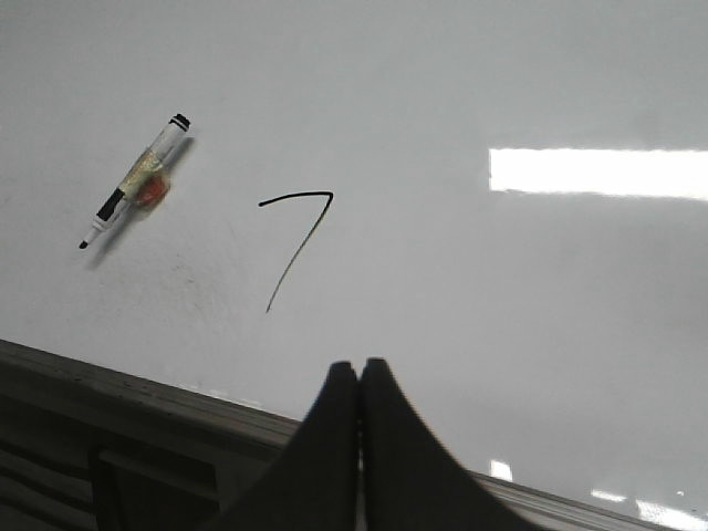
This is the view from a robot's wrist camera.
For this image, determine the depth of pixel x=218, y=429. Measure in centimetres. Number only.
37
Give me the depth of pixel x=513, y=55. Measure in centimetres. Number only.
40
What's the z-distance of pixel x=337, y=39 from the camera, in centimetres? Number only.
46
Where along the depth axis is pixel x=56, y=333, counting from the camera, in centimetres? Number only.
45
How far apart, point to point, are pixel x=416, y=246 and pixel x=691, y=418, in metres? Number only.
0.18
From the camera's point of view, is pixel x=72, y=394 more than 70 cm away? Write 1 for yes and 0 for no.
0
